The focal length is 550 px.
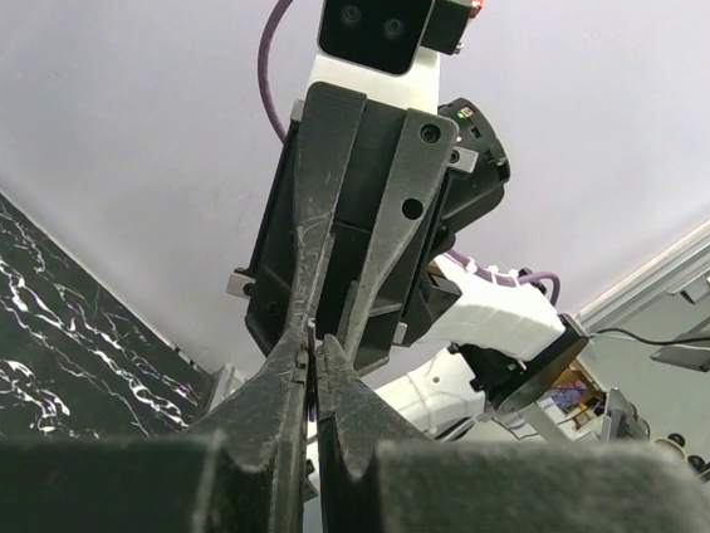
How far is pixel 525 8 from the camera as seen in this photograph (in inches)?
26.52

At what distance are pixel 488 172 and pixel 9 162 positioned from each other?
668 millimetres

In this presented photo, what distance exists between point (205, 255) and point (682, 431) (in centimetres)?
297.4

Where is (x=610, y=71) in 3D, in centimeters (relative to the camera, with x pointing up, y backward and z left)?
(24.6, -70.7, -32.0)

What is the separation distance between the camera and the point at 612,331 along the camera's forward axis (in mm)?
814

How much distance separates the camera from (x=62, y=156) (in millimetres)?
702

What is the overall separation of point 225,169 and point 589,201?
500 millimetres

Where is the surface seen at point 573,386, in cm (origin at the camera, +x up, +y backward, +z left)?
(-74.7, -344.1, -135.1)

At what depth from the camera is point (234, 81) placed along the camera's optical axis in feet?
2.24

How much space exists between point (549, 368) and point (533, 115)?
1.159 ft

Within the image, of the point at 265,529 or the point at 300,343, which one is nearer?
the point at 265,529

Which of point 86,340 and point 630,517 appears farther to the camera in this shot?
point 86,340

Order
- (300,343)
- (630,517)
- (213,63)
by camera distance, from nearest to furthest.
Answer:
(630,517) → (300,343) → (213,63)

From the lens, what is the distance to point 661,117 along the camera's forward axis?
0.73 m

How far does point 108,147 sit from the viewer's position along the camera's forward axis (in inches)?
27.65

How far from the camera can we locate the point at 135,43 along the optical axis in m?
0.66

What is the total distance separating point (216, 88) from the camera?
684 millimetres

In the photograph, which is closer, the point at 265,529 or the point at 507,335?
the point at 265,529

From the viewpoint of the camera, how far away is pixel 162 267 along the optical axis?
767 mm

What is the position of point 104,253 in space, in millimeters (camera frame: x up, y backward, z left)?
(19, -747, 355)

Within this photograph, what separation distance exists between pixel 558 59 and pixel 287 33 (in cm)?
34.0

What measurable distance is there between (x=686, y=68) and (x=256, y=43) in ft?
1.78

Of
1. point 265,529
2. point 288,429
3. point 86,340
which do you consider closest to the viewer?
point 265,529
